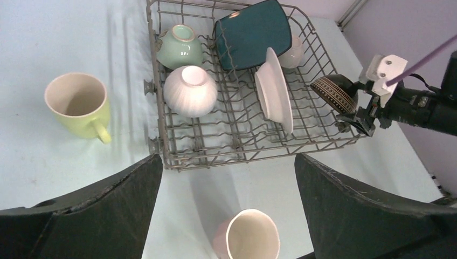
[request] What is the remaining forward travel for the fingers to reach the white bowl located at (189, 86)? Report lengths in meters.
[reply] 0.272 m
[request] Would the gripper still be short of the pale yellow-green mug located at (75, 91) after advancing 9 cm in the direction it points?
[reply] yes
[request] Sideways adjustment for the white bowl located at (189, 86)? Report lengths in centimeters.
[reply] left by 7.6 cm
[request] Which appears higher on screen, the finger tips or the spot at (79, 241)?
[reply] the finger tips
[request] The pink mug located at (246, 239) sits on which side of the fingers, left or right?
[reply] right
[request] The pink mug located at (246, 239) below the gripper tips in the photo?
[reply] yes
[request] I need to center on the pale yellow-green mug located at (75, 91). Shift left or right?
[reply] left
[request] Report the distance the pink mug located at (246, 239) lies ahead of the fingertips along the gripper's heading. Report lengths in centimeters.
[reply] 2.5 cm
